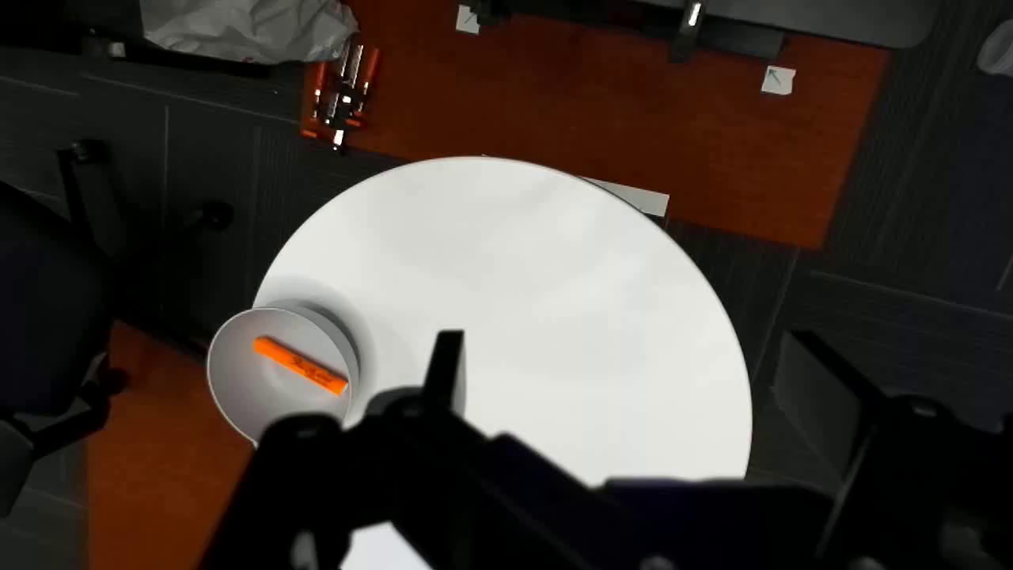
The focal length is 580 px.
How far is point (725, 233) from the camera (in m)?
1.385
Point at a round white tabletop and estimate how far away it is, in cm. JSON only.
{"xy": [553, 278], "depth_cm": 62.3}
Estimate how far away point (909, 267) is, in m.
1.345
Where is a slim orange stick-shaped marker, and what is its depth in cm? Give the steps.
Position in the image: (301, 366)
Edges: (254, 339), (346, 389)
Size in the image = sqrt((346 - 254)**2 + (389 - 339)**2) = 105 px
Real size ~ 12.4 cm
Depth = focal length * real size / size in the image = 580 * 12.4 / 105 = 68.5 cm
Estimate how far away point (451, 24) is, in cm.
135.6
